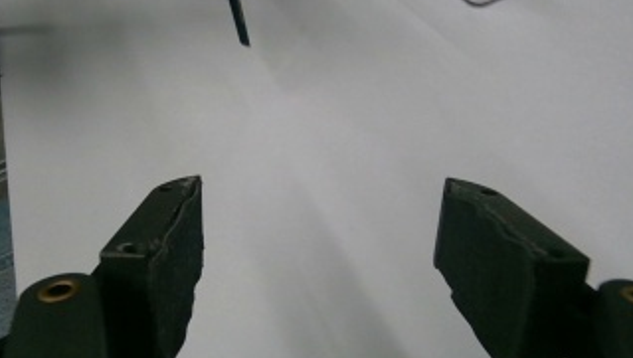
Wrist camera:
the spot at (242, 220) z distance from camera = 20.5 centimeters
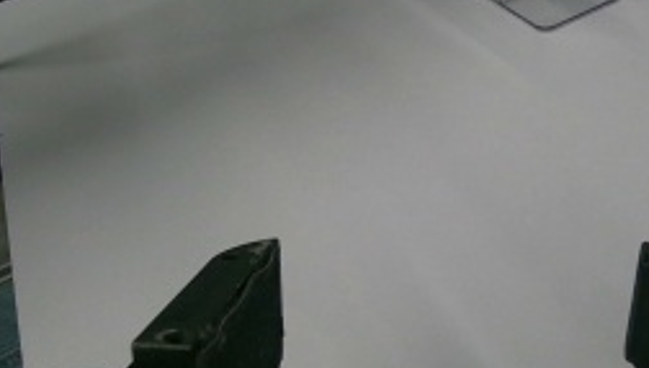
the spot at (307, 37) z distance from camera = 37.3 centimeters
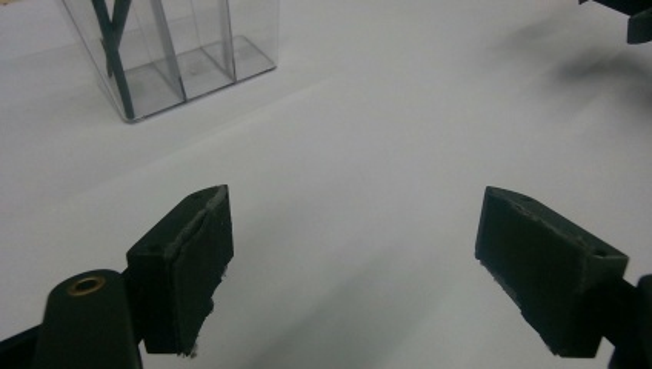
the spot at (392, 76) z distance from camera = 30.0 centimeters
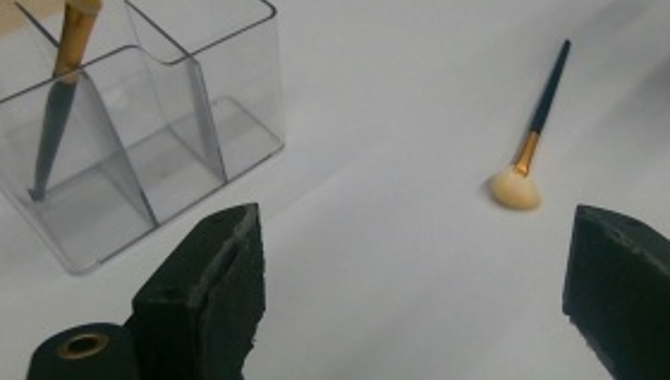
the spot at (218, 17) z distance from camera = 26.6 centimeters
